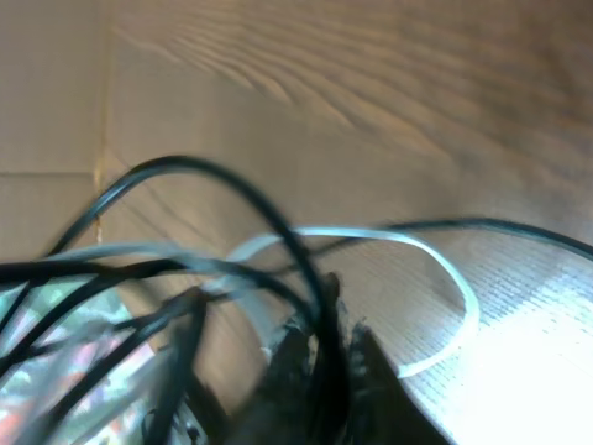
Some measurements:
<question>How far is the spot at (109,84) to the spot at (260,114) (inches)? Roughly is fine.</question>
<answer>18 inches.</answer>
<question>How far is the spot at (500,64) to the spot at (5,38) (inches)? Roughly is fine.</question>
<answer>28 inches.</answer>
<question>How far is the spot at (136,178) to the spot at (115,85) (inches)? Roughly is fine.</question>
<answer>7 inches.</answer>
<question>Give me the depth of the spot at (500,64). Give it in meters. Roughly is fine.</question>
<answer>0.21 meters.</answer>
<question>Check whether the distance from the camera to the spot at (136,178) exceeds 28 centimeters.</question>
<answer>Yes.</answer>
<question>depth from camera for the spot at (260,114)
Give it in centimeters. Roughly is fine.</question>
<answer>39 centimeters.</answer>
